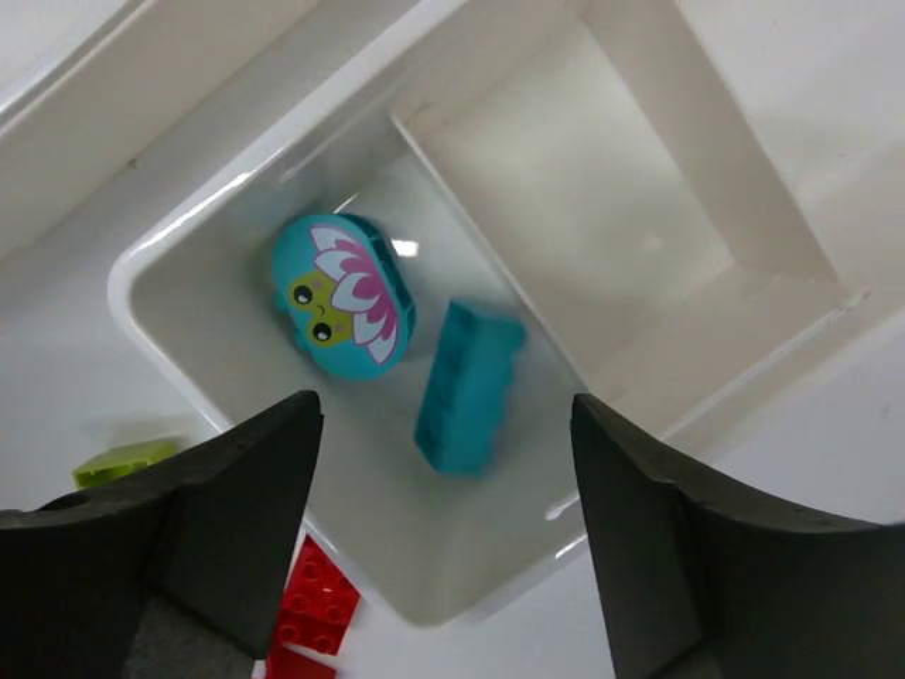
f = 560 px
Say someone nudges the green lego at <120, 460> straight away from the middle of the picture. Would it slide left or right?
=> left
Coming at the green lego at <120, 460> from the side opposite the gripper: is that from the right or left in the image?
=> left
To measure how far the red lego at <318, 604> is from the gripper, holding the tape's zero end at the red lego at <318, 604>, which way would the tape run as seen from the camera, left or right?
=> right
Which of the red lego at <318, 604> or the green lego at <120, 460> would a wiper moving downward from the image's top border reach sooner?
=> the green lego
If you push the red lego at <318, 604> sideways from its left side, as seen from the camera, does it move away from the gripper or toward the gripper?
=> toward the gripper
